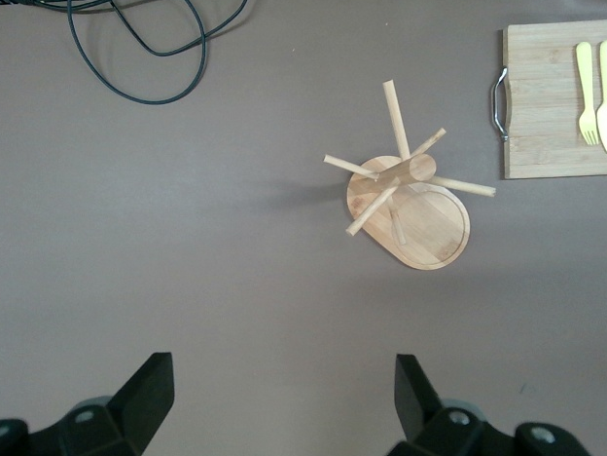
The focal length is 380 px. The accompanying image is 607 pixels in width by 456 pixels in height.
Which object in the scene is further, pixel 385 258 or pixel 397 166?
pixel 385 258

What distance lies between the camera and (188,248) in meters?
0.634

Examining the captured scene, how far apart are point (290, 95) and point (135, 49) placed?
0.264m

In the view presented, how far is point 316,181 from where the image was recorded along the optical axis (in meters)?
0.623

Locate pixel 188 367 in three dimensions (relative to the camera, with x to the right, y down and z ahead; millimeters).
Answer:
(-199, 241, 646)

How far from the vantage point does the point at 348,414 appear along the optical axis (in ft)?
2.114

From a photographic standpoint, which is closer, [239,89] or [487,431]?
[487,431]

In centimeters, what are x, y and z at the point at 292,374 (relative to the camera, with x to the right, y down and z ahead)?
(-1.9, 25.1, 64.3)

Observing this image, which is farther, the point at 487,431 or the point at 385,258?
the point at 385,258

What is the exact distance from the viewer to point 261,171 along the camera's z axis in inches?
24.56

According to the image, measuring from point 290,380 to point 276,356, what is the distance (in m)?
0.049

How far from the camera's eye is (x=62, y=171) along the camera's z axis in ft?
2.070

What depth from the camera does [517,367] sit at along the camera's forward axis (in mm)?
632

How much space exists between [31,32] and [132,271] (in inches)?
16.56

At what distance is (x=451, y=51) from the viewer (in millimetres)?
605

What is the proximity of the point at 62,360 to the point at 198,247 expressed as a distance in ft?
1.023

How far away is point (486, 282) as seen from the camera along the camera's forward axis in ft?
2.051

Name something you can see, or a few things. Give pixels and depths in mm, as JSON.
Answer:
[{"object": "rack", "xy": [410, 194], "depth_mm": 612}]
